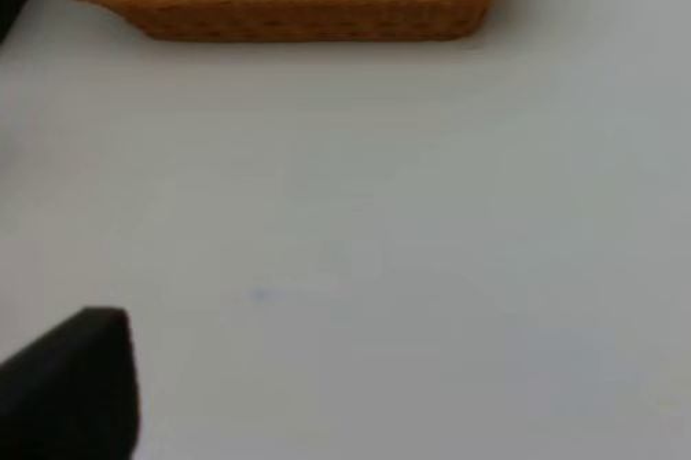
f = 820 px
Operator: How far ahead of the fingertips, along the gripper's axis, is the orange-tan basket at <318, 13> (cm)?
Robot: 41
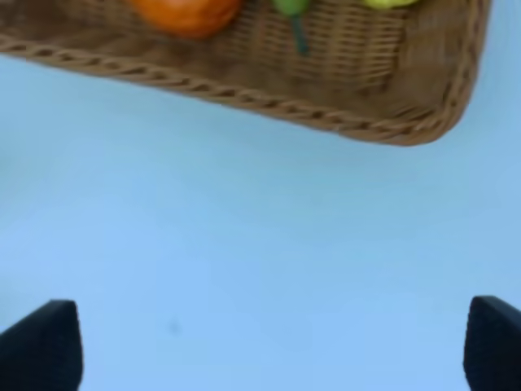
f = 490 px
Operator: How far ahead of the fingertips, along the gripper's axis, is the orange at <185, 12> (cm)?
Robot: 21
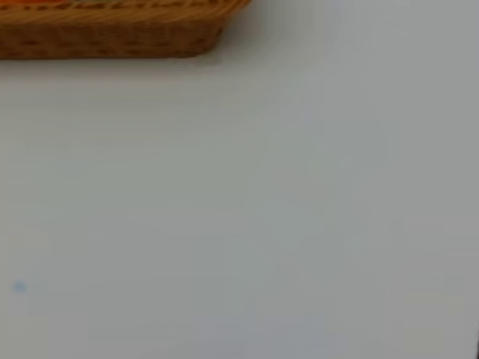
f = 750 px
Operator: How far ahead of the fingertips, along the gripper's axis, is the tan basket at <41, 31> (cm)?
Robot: 41
